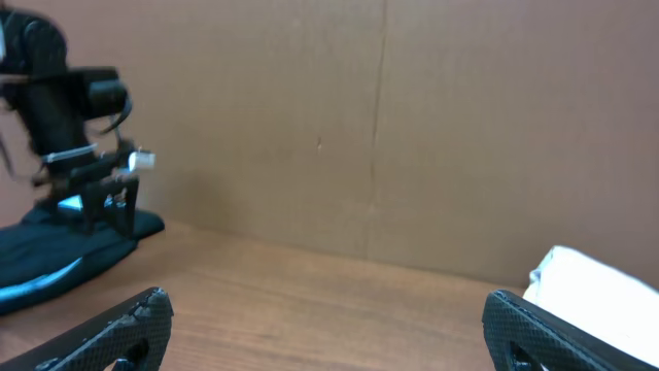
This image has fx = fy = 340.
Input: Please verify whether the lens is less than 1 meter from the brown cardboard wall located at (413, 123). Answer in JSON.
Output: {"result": true}
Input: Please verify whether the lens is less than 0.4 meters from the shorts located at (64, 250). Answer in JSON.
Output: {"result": false}
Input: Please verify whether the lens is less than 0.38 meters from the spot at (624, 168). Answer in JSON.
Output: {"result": false}
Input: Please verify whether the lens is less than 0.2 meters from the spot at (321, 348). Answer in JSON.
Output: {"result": false}
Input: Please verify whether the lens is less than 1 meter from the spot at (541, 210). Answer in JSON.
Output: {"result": true}
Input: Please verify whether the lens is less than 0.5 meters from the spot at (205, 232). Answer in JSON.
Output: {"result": false}
